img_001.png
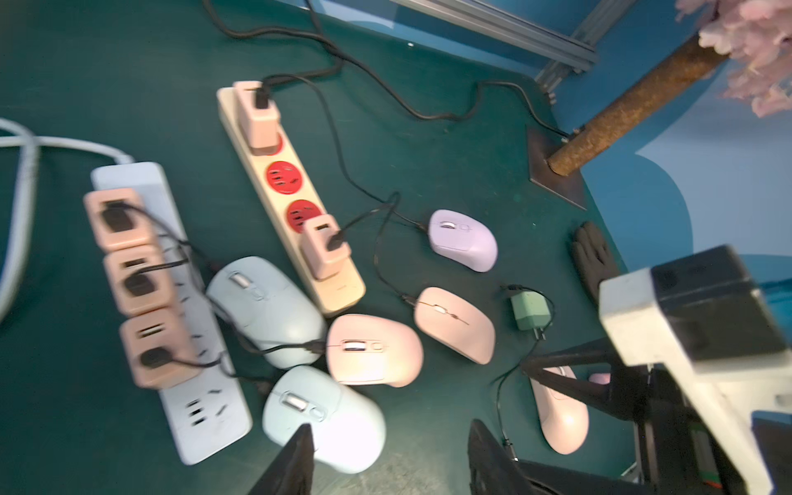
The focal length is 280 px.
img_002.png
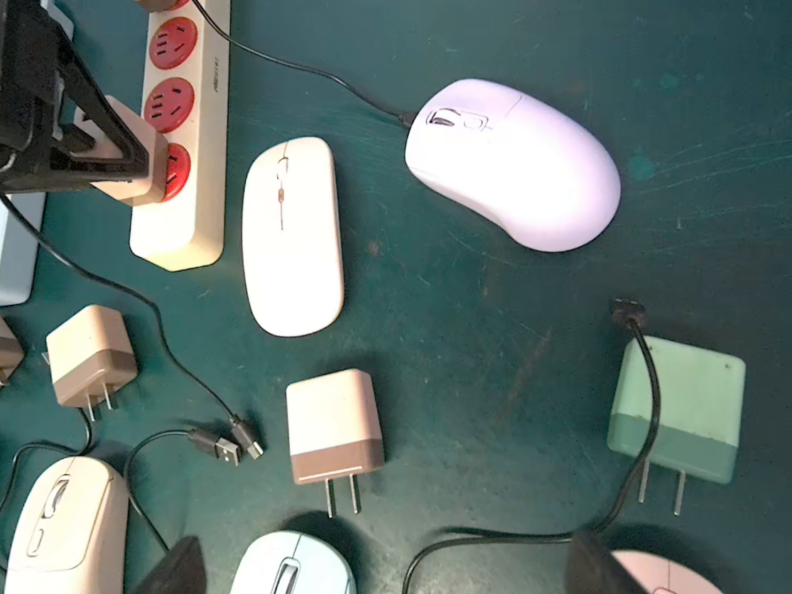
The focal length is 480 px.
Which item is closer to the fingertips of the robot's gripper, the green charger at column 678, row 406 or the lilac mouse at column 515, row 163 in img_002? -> the green charger
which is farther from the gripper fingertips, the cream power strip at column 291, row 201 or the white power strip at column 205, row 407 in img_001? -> the cream power strip
